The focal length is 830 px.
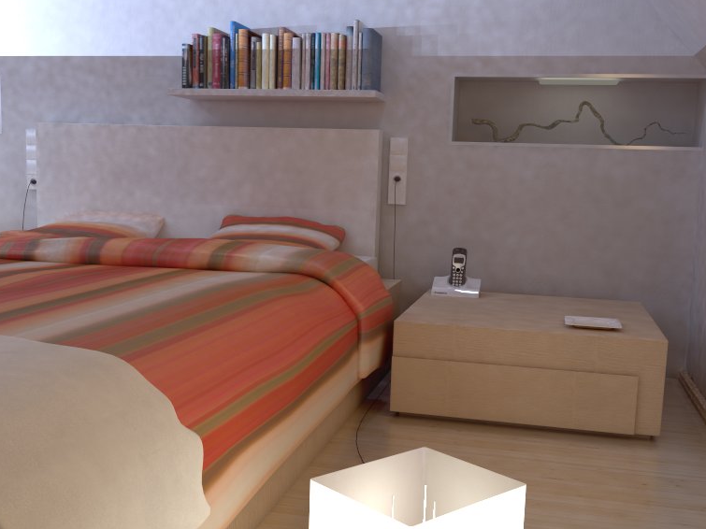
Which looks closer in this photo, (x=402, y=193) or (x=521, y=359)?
(x=521, y=359)

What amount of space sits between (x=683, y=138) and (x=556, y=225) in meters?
0.71

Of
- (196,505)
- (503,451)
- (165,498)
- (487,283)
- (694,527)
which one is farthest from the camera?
(487,283)

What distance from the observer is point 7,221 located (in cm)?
411

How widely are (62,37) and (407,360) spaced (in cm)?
241

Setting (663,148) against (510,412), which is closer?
(510,412)

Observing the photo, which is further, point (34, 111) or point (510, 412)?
point (34, 111)

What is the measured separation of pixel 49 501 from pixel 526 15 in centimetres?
298

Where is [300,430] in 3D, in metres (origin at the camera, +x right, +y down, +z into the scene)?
(-0.12, 0.39, 1.96)

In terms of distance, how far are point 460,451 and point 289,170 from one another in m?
1.65

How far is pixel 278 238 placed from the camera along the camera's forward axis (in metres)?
3.33

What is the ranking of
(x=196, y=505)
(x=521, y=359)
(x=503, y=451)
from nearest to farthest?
(x=196, y=505)
(x=503, y=451)
(x=521, y=359)

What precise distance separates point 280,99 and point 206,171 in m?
0.47

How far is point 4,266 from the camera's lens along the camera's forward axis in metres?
2.58

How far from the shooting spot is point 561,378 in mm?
2619

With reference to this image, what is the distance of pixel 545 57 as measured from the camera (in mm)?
3443

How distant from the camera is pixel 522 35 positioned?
3456 millimetres

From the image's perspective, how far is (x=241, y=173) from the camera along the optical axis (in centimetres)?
370

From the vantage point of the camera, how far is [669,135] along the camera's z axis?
3.64m

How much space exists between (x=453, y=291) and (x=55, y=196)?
1.94 meters

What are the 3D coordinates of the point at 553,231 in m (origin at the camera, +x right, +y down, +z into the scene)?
(0.84, -0.14, 3.50)

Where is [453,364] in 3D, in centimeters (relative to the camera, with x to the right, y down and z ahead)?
(33, 33, 269)

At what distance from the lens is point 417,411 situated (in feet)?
8.99
